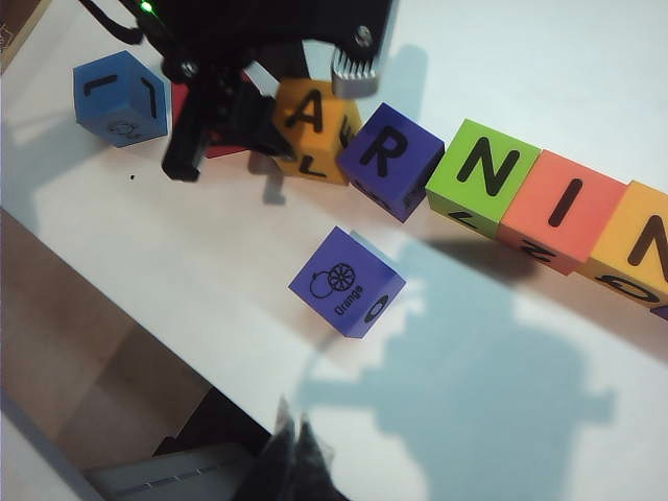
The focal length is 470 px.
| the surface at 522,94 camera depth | 35.2 cm |
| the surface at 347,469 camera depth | 33.6 cm |
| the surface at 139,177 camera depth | 42.6 cm |
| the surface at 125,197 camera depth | 42.7 cm |
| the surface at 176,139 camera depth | 24.8 cm |
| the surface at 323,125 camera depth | 32.0 cm |
